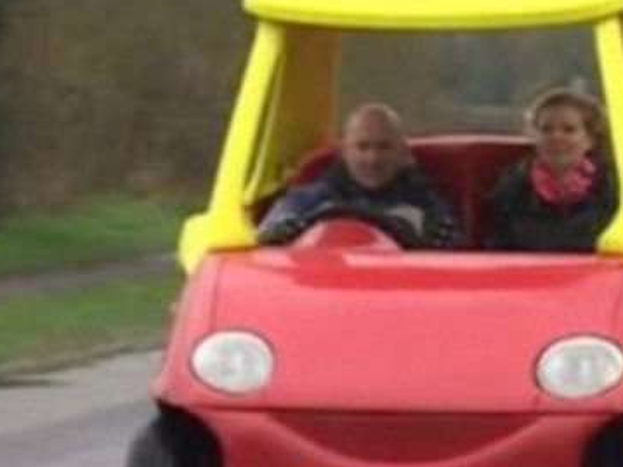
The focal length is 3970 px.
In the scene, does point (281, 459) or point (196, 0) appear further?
point (196, 0)

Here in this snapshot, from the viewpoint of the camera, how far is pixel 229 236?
507 inches

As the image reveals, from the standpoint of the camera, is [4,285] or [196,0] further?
[196,0]

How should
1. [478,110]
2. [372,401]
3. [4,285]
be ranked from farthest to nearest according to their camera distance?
[478,110]
[4,285]
[372,401]

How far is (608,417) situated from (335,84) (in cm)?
325

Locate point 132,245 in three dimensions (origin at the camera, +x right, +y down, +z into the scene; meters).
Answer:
(-1.98, 0.13, 44.09)

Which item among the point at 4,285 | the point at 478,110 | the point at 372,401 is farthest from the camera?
the point at 478,110

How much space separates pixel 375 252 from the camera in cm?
1273

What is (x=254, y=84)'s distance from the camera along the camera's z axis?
13195mm

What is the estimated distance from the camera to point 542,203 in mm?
13099

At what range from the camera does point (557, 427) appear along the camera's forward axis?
11792 millimetres

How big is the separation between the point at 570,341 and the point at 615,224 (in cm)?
76

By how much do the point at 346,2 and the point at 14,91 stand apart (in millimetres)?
31942

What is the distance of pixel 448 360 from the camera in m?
11.9

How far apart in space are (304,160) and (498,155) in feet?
2.23

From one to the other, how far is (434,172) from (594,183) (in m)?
0.83

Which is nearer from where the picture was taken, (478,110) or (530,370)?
(530,370)

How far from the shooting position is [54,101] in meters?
46.8

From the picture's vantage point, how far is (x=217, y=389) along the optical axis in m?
12.0

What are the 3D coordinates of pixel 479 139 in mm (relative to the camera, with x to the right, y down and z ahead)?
(592, -330, 13973)

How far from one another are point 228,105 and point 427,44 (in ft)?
8.93

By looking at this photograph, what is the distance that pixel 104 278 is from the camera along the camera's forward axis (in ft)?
126

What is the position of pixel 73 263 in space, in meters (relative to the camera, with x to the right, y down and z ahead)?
(-2.46, 0.31, 41.13)
